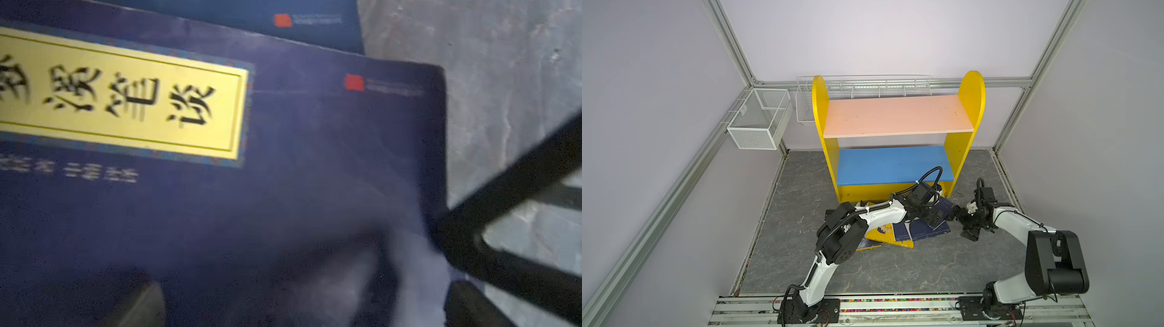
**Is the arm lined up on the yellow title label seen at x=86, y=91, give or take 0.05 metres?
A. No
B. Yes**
A.

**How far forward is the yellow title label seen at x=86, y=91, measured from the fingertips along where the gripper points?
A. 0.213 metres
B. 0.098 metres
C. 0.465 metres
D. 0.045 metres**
D.

